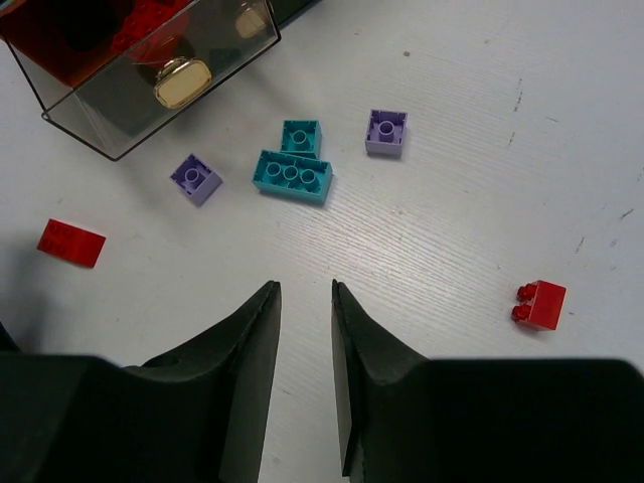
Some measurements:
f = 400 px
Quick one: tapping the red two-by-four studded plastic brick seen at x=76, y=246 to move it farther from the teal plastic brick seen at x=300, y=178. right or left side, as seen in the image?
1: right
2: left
1
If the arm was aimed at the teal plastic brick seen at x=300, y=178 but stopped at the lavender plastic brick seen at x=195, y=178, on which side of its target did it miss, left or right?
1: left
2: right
1
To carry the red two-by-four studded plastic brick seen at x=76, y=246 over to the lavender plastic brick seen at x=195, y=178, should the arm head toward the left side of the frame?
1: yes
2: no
2
